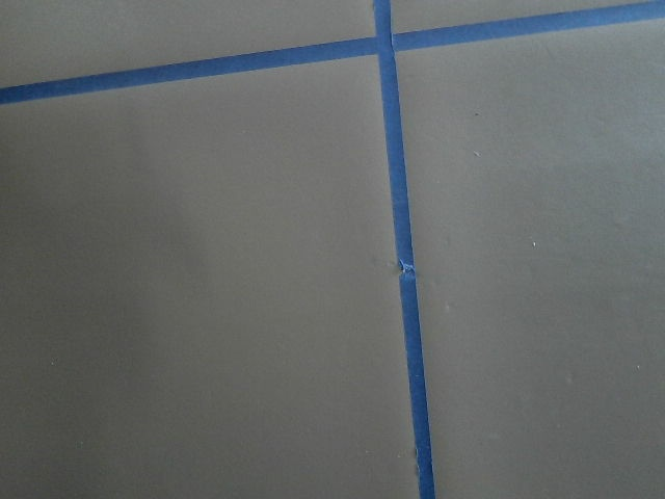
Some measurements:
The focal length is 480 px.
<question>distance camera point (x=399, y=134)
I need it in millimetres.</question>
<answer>284 millimetres</answer>
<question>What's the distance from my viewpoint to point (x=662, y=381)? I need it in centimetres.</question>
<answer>29.0 centimetres</answer>
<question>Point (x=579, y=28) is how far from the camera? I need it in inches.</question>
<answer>10.7 inches</answer>
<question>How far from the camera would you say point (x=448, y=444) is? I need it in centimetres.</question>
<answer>30.2 centimetres</answer>
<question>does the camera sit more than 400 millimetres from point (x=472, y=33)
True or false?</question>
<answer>False</answer>
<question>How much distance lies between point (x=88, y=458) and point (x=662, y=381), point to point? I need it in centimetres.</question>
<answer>36.5 centimetres</answer>
